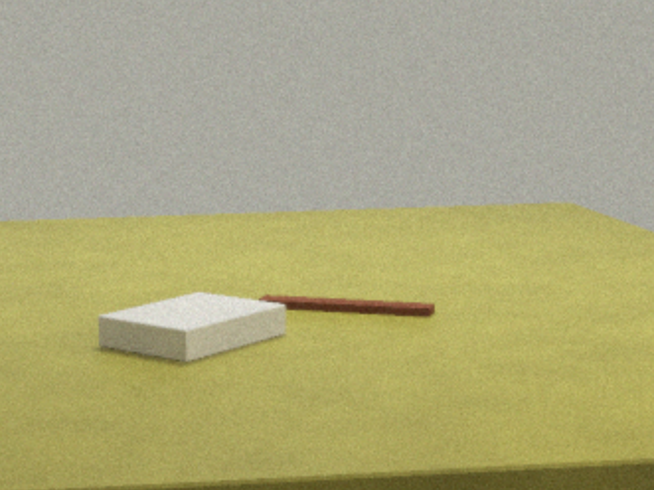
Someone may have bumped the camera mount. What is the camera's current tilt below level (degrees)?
9°.
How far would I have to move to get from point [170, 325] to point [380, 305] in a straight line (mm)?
204 millimetres.
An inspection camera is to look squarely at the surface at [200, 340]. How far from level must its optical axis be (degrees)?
0°.
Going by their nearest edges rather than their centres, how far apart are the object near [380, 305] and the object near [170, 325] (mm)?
63 millimetres.
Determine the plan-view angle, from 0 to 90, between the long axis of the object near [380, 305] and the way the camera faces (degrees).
75°.
